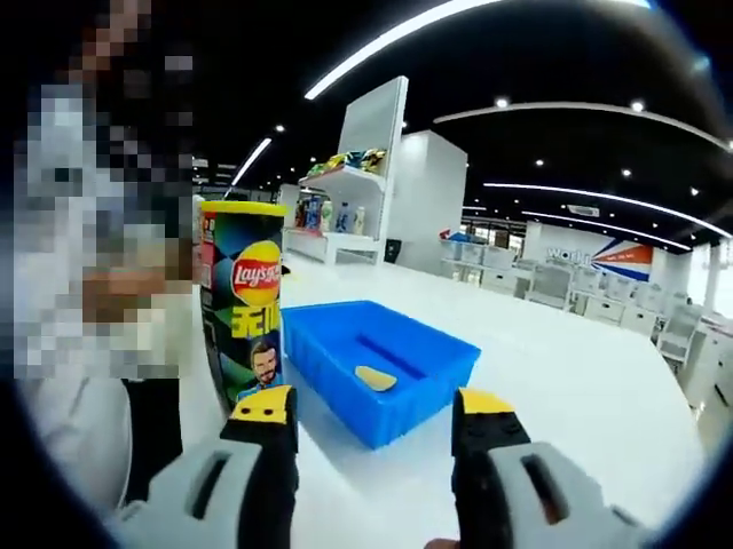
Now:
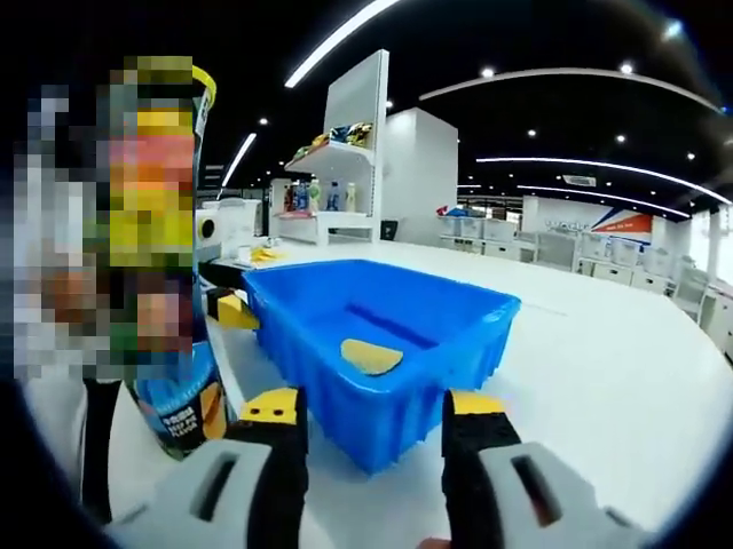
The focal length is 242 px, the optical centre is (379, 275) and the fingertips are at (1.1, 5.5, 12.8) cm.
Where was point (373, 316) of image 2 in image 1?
[377, 346]
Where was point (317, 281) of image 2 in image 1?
[336, 319]
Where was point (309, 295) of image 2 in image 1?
[330, 328]
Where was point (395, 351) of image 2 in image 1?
[391, 376]
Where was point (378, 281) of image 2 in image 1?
[382, 322]
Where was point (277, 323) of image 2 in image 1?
[306, 344]
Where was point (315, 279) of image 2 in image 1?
[334, 317]
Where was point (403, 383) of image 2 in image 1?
[398, 399]
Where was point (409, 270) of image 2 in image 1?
[406, 317]
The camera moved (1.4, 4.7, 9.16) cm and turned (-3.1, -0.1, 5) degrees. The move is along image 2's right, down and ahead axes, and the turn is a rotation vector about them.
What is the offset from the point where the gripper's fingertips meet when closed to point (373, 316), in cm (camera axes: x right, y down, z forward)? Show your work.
In image 1: (377, 346)
Lens distortion: too large to triangulate
Estimated depth: about 30.6 cm
Right of the camera = (x - centre x) * depth / focal length = (373 - 379) * 30.6 / 242 = -0.8 cm
Down from the camera = (y - centre y) * depth / focal length = (316 - 275) * 30.6 / 242 = 5.2 cm
From the fingertips = (right, down, depth) - fingertips = (-0.8, 5.2, 30.6) - (1.1, 5.5, 12.8) = (-1.9, -0.3, 17.8) cm
Would the fingertips close on that exact spot? no
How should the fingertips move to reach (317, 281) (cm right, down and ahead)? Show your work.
In image 1: (336, 319)
Lens distortion: small
Corrected for the turn = (336, 319) rotated by (3.1, 0.1, -5) degrees = (340, 309)
Parallax in y = 309 - 281 = 28 px
Pixels from centre = 309 - 275 = 34 px
Depth = (focal length * move down - pixels from centre * move ahead) / parallax = (242 * 4.7 - 34 * 9.16) / 28 = (1137.4 - 311.44) / 28 = 825.96 / 28 = 29.5 cm
Right of the camera: about -7.7 cm
Down from the camera: about 0.9 cm
From the fingertips = (right, down, depth) - fingertips = (-7.7, 0.9, 29.5) - (1.1, 5.5, 12.8) = (-8.8, -4.6, 16.7) cm
Would the fingertips close on that exact spot? no
